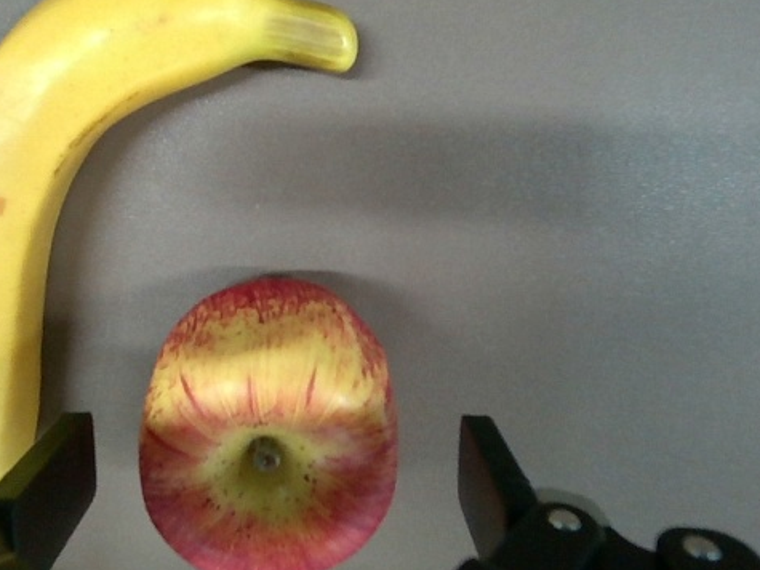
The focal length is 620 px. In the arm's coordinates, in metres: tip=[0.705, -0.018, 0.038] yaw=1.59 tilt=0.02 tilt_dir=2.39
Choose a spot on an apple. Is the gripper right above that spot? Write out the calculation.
Apple: at (268, 457)
Going straight down, the gripper lands at: (276, 449)
Offset right in the picture ≈ -0.001 m
Offset up in the picture ≈ 0.006 m
Picture right, in the arm's axes = (cos(yaw), sin(yaw)) = (cos(1.59), sin(1.59)) = (-0.019, 1.000)
Picture up, in the arm's axes = (-sin(yaw), cos(yaw)) = (-1.000, -0.019)
Move = offset right * picture right + offset up * picture up = -0.001 * (-0.019, 1.000) + 0.006 * (-1.000, -0.019) = (-0.006, -0.001) m
Goal = tip + move = (0.705, -0.018) + (-0.006, -0.001) = (0.699, -0.019) m
Distance to move = sqrt((-0.006)^2 + (-0.001)^2) = 0.006 m
Lined up (within 0.02 m)? 0.006 < 0.02, so yes
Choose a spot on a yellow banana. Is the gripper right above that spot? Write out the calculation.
Yellow banana: at (39, 194)
Going straight down, the gripper lands at: (276, 449)
Offset right in the picture ≈ -0.063 m
Offset up in the picture ≈ 0.069 m
Picture right, in the arm's axes = (cos(yaw), sin(yaw)) = (cos(1.59), sin(1.59)) = (-0.019, 1.000)
Picture up, in the arm's axes = (-sin(yaw), cos(yaw)) = (-1.000, -0.019)
Move = offset right * picture right + offset up * picture up = -0.063 * (-0.019, 1.000) + 0.069 * (-1.000, -0.019) = (-0.068, -0.064) m
Goal = tip + move = (0.705, -0.018) + (-0.068, -0.064) = (0.637, -0.082) m
Distance to move = sqrt((-0.068)^2 + (-0.064)^2) = 0.093 m
Lined up (within 0.02 m)? 0.093 >= 0.02, so no
